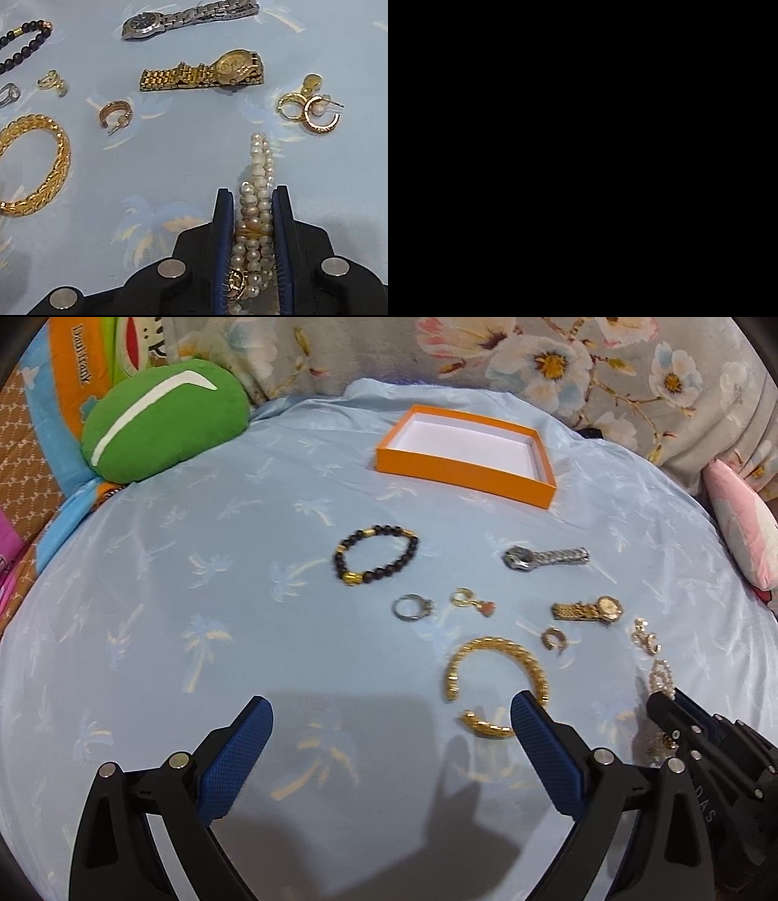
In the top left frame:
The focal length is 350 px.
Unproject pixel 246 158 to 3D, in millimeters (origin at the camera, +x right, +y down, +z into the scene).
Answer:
(23, 0, 153)

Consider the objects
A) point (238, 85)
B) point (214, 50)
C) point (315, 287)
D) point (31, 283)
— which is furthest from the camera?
point (214, 50)

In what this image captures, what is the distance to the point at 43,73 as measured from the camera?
8.71 inches

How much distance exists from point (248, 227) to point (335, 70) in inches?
4.26

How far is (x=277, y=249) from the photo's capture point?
8.9 centimetres

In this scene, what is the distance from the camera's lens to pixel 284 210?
0.316ft

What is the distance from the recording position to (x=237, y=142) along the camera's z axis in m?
0.16

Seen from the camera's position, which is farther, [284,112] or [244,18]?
[244,18]

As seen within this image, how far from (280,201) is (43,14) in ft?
0.90

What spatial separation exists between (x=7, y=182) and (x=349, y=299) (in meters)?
0.17

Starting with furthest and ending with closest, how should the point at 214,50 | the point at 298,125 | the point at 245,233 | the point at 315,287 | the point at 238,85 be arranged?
the point at 214,50, the point at 238,85, the point at 298,125, the point at 245,233, the point at 315,287

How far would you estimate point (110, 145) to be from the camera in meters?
0.17

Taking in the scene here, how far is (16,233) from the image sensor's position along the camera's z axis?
0.498 ft

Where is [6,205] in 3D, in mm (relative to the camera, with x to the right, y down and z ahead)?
(-94, 26, 157)

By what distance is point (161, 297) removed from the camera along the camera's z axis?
69 millimetres

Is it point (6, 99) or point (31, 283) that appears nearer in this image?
point (31, 283)

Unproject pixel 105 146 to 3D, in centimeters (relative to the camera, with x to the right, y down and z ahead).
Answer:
(-4.4, -0.4, 17.2)

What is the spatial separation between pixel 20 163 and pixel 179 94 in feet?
0.32

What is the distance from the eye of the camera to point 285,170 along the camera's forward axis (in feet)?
0.47

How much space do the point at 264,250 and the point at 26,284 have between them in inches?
4.11

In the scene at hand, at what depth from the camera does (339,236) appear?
123 mm

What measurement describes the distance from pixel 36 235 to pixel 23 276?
0.067 feet

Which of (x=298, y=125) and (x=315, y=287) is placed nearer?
(x=315, y=287)
